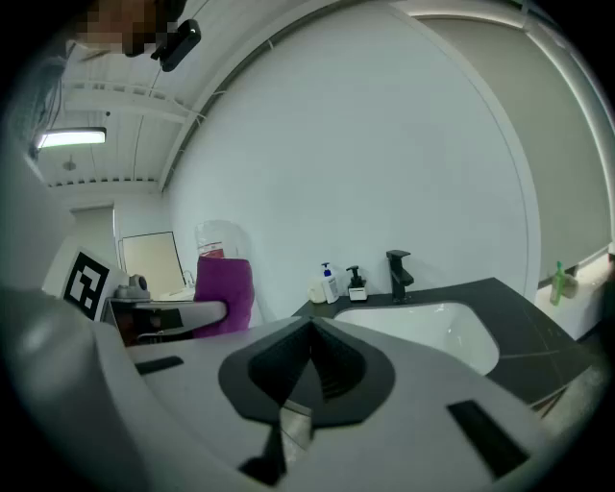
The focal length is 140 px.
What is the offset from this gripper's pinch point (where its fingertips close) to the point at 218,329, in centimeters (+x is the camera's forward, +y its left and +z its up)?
(3.0, 9.7, -4.3)

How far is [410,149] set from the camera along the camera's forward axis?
1.396 feet

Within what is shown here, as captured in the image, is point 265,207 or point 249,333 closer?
point 249,333

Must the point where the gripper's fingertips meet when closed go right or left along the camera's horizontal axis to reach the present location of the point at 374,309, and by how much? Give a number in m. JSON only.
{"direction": "right", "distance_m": 0.249}

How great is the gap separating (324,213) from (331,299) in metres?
0.383

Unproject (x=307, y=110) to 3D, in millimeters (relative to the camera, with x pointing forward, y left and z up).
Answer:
(592, 6, 705)

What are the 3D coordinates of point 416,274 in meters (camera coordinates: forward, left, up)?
(0.493, -0.425, -0.114)

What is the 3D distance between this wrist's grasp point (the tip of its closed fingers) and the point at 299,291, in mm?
701

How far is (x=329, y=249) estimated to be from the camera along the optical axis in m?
0.658

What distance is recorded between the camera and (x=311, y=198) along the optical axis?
2.171 feet

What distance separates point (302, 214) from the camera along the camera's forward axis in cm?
69.9

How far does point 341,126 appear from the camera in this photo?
535 millimetres

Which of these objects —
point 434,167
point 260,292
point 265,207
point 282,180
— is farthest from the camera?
point 260,292

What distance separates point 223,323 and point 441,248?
66.8 centimetres

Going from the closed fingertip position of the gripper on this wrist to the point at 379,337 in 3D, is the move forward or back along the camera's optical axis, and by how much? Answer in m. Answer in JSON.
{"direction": "back", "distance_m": 0.036}

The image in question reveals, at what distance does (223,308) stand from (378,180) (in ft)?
2.023

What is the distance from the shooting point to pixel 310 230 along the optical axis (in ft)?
2.261

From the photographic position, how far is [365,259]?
23.06 inches

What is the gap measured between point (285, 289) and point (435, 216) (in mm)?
804

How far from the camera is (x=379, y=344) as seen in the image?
0.209 feet

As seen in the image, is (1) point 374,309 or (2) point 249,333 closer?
(2) point 249,333

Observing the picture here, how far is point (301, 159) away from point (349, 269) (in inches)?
22.52

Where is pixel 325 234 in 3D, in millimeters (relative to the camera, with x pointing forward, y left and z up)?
(657, -73, 48)

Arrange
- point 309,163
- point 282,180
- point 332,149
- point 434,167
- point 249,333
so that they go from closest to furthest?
point 249,333 → point 434,167 → point 332,149 → point 309,163 → point 282,180

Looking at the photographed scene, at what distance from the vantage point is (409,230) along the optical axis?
486mm

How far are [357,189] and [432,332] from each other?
0.598 meters

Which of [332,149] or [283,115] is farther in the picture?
[283,115]
